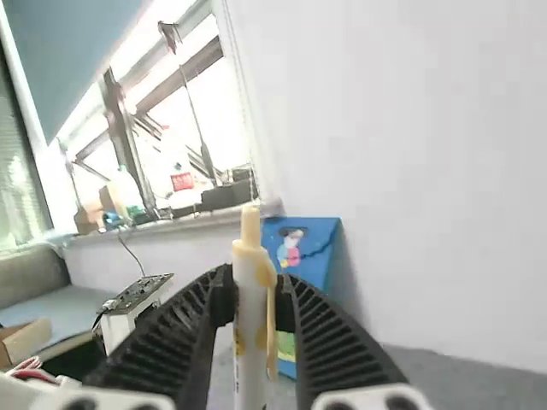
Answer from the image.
> If I'm looking through this camera, how far away is point (545, 284)? I need it in cm. Roughly is fine. Digits only.
45
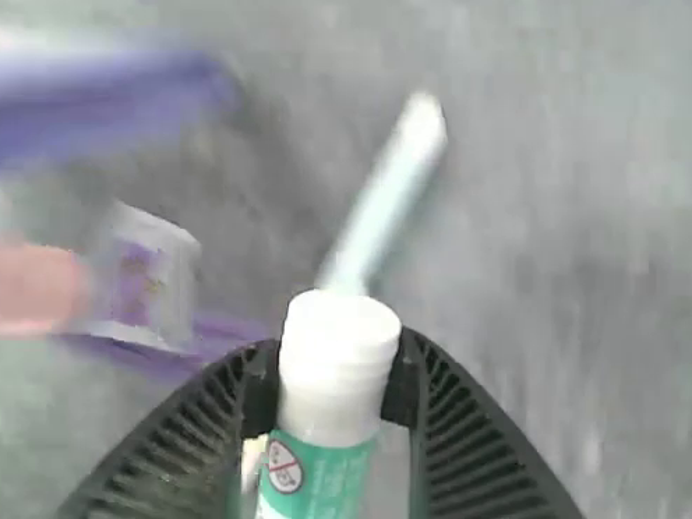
> If I'm looking through this camera, how far away is point (581, 122)? I need it in cm. Roughly is fine. Digits only.
21
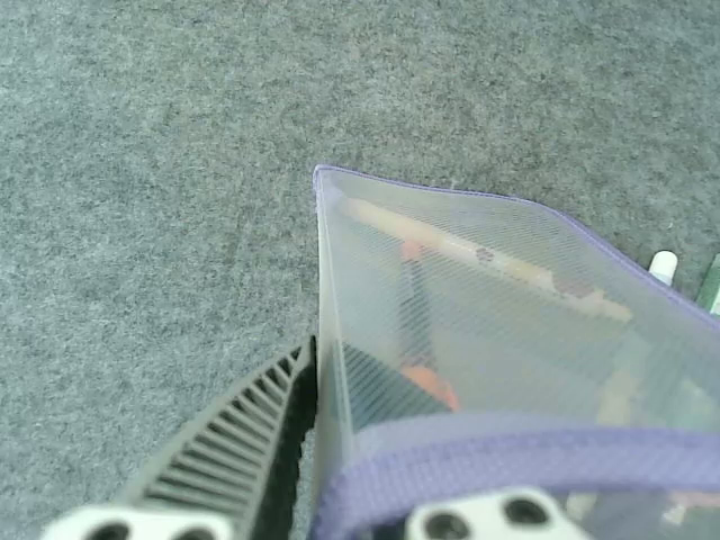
> If I'm looking through this camera, how far away is point (577, 246)? I need it in cm. Roughly is fine. Digits only.
24
